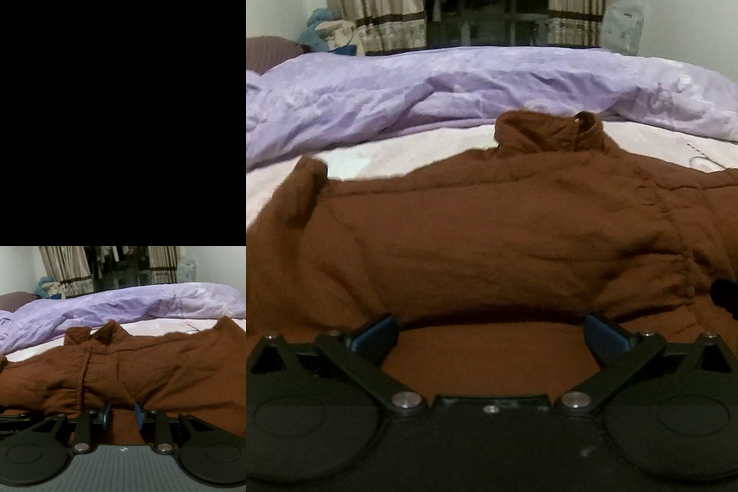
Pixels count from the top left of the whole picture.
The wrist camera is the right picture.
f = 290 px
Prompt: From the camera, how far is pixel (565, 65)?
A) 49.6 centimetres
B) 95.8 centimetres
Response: A)

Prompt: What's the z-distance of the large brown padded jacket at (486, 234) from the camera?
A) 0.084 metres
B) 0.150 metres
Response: B)

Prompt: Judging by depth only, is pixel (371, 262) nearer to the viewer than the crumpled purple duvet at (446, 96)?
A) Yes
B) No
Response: A)

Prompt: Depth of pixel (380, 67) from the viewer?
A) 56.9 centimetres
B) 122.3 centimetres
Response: A)

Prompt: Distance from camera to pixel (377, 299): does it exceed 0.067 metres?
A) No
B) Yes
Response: B)

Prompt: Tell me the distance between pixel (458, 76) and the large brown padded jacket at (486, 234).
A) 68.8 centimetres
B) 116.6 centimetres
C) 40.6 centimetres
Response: C)

